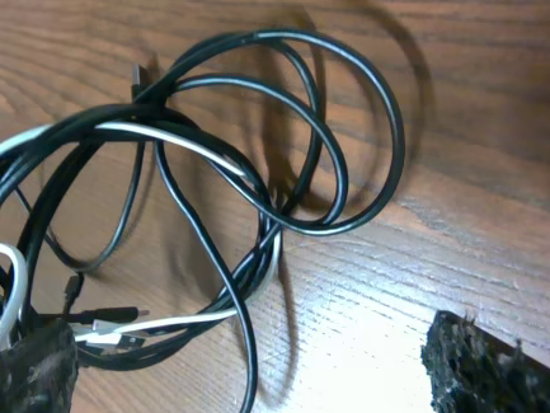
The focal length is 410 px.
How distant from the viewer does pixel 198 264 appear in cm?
22.3

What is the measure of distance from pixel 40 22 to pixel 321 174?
27.2cm

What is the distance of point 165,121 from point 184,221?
79 millimetres

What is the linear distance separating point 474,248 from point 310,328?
76 millimetres

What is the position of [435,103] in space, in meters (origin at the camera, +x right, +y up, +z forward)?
(0.059, 0.038, 0.160)

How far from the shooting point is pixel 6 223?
0.34 metres

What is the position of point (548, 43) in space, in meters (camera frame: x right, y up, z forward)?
(0.088, 0.053, 0.142)

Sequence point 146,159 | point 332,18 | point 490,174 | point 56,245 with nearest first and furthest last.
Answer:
point 490,174
point 332,18
point 146,159
point 56,245

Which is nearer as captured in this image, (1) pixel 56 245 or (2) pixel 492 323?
(2) pixel 492 323

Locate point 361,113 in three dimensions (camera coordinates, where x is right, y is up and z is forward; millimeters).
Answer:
(35, 38, 174)

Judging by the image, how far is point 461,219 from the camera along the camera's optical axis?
156mm

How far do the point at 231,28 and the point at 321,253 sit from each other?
0.12 m

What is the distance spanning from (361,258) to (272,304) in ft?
0.17

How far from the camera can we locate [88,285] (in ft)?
0.91

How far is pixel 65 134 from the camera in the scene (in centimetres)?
14.4

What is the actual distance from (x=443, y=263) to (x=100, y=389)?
0.789ft

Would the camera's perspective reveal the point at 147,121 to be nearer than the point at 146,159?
Yes

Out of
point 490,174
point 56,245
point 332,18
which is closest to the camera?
point 490,174

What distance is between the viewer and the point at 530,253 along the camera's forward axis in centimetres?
14.5

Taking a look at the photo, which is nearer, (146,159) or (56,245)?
(146,159)

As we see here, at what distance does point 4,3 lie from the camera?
33.9 cm

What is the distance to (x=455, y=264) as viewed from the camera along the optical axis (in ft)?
0.51

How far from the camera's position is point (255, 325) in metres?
0.20
